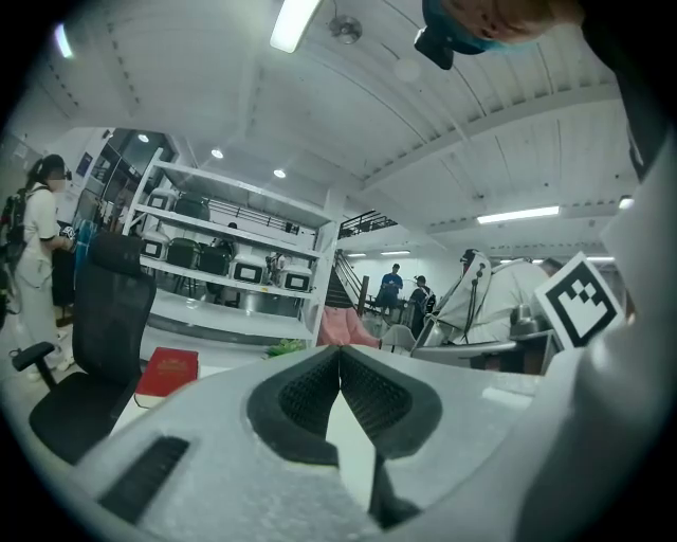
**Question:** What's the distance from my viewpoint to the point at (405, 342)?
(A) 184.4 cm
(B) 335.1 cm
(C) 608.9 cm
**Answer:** (A) 184.4 cm

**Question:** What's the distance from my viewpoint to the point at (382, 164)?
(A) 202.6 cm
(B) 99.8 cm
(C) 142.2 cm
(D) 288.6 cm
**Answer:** (A) 202.6 cm

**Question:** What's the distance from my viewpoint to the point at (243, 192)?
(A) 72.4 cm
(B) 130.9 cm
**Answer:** (B) 130.9 cm

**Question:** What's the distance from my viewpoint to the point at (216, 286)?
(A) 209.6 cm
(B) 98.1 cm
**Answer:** (A) 209.6 cm

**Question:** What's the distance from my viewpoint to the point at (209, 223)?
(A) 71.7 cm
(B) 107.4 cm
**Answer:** (B) 107.4 cm

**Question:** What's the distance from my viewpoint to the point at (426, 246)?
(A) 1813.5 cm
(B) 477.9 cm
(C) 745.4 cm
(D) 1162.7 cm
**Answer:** (B) 477.9 cm

